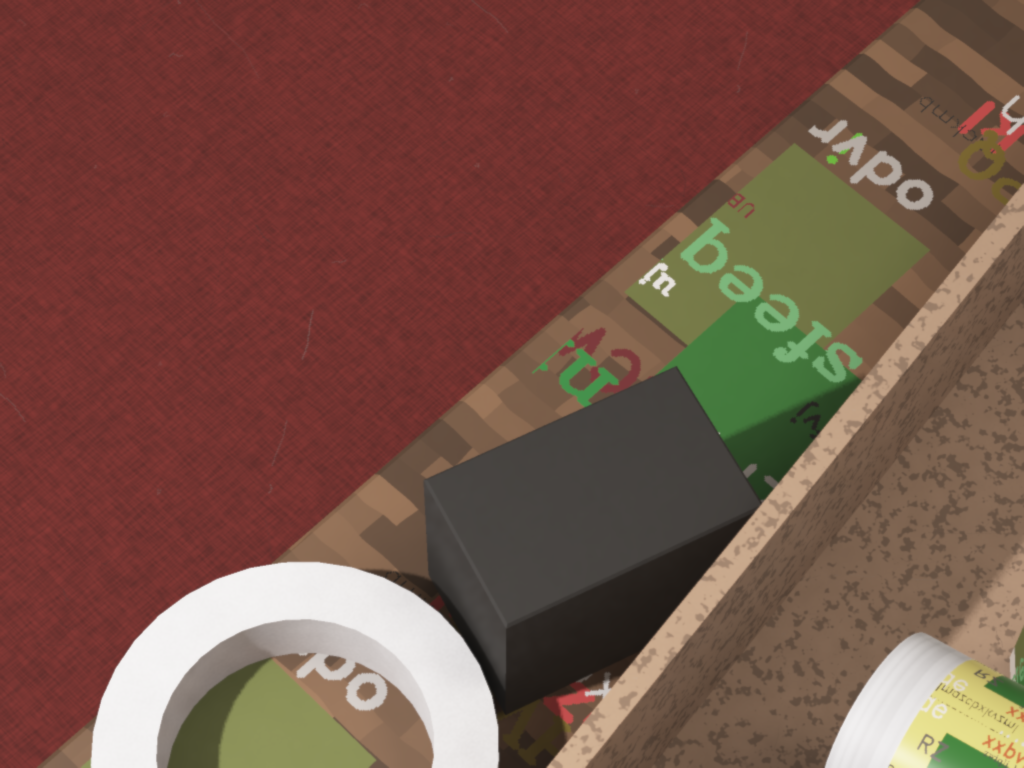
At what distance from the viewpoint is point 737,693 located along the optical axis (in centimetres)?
74.0

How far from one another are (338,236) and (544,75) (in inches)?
6.81

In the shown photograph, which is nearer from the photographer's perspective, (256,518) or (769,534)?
(769,534)

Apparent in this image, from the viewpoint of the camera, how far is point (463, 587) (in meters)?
0.718

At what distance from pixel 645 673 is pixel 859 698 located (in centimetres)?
5.6

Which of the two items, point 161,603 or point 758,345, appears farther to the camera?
point 161,603

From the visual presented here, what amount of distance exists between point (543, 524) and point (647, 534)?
28mm

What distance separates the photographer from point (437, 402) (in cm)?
151.3

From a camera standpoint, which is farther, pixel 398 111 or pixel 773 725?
pixel 398 111

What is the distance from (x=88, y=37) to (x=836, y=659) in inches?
39.72

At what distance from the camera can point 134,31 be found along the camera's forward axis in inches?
64.65

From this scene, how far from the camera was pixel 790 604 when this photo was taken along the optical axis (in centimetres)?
75.4

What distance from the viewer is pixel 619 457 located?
0.710 m

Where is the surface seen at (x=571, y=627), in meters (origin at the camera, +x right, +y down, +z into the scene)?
(0.016, 0.066, 0.708)

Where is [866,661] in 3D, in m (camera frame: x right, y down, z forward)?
(0.102, 0.080, 0.745)

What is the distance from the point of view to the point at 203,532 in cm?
147.2

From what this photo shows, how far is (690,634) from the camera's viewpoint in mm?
671
